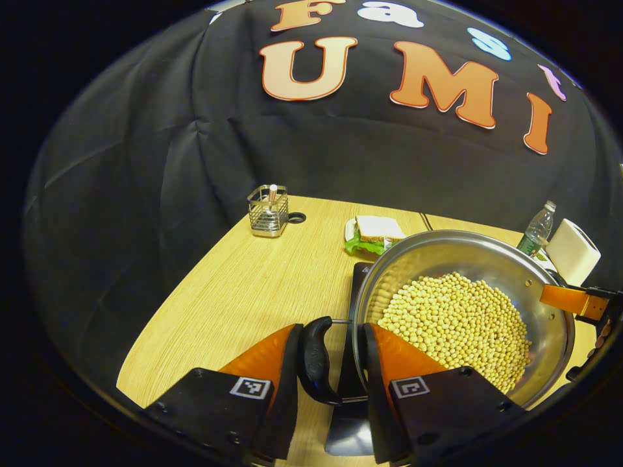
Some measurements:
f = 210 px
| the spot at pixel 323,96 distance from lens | 49 cm |
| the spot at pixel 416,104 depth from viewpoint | 44 cm |
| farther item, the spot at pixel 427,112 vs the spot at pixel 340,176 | the spot at pixel 340,176 |
